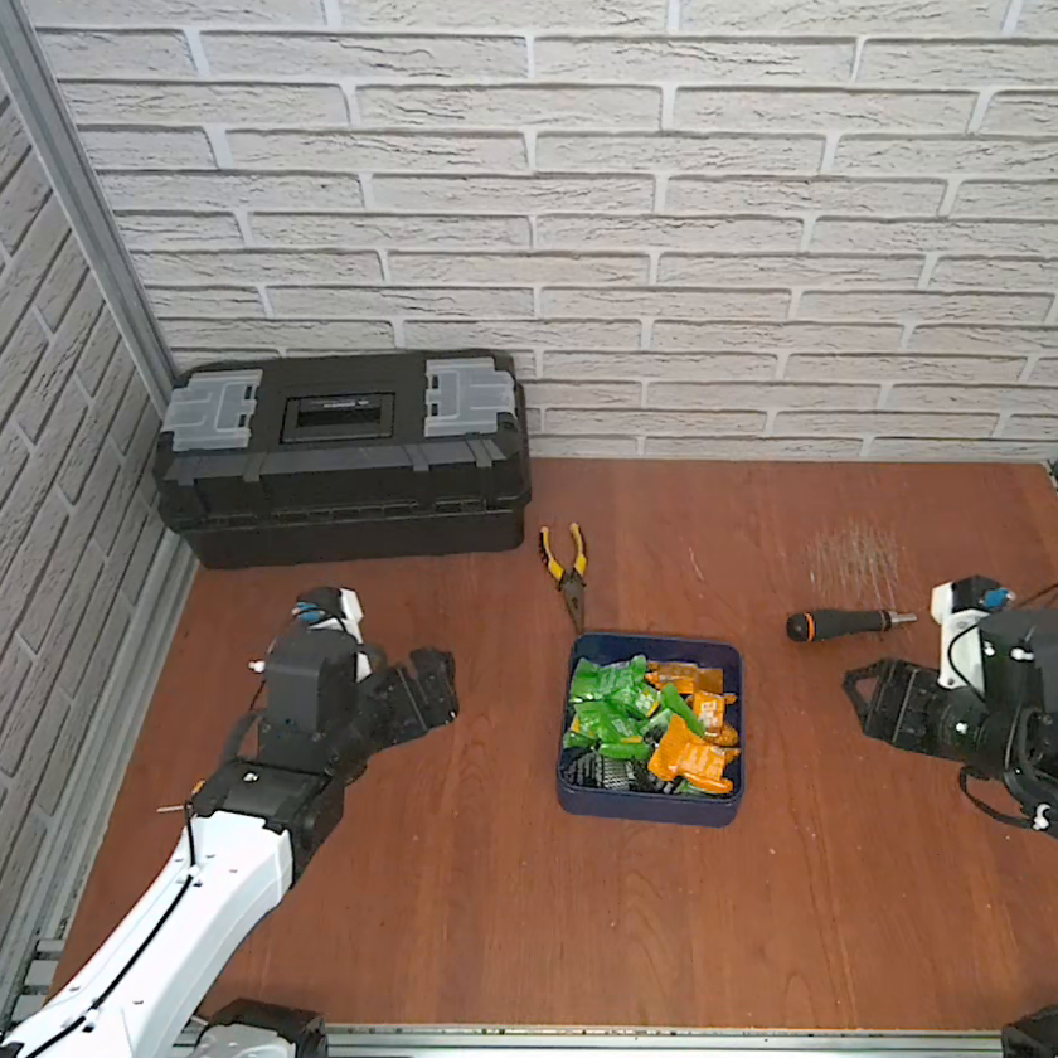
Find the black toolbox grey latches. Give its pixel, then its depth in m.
(357, 457), 0.996 m
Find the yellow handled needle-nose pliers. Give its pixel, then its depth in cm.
(572, 583), 109.2 cm
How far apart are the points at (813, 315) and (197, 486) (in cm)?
73.3
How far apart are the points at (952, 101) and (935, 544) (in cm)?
51.2
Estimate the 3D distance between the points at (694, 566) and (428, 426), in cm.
36.3
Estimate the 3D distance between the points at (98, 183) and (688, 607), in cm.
79.0
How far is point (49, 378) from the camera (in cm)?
93.0
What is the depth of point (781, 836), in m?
0.908
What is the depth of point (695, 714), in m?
0.963
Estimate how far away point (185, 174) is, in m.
0.962
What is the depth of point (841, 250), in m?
1.028
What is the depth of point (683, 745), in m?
0.931
